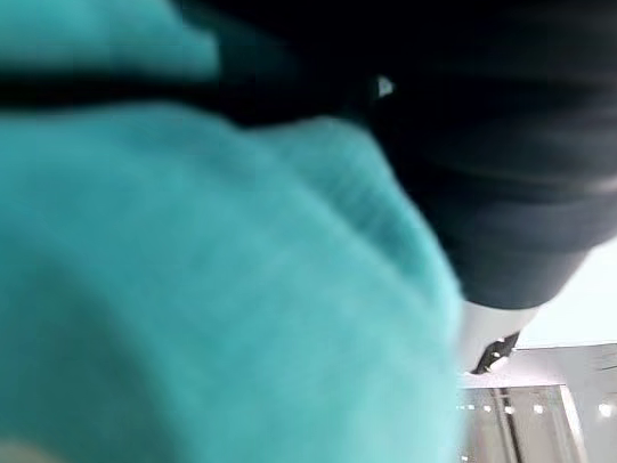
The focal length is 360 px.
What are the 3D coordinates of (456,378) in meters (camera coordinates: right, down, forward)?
(0.025, 0.025, 0.057)

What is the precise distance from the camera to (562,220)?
0.073 meters

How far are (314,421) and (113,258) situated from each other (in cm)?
3.3

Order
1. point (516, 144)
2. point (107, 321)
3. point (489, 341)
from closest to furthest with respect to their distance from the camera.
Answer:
point (107, 321) → point (516, 144) → point (489, 341)

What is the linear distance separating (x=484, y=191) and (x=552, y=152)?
0.046ft

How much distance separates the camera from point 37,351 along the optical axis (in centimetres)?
4.9

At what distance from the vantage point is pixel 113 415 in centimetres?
4.7

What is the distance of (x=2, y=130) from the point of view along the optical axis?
47 millimetres

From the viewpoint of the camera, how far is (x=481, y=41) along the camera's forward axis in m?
0.062

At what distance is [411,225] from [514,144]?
25 mm

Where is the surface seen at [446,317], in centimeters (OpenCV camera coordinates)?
(2.4, 1.5, 6.0)

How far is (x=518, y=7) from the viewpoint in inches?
2.37

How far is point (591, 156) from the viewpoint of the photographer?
64 mm

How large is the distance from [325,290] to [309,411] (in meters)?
0.017

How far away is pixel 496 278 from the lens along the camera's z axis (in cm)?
8.4

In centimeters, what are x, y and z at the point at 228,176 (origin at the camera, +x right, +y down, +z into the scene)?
(-1.2, -0.8, 5.5)

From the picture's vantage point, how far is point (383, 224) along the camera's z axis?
60 mm

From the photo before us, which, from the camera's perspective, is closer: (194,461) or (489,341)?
(194,461)

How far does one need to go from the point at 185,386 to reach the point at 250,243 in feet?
0.067

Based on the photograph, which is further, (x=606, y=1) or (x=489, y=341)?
(x=489, y=341)

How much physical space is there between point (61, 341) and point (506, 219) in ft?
0.259

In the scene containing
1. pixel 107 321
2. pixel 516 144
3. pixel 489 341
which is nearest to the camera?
pixel 107 321
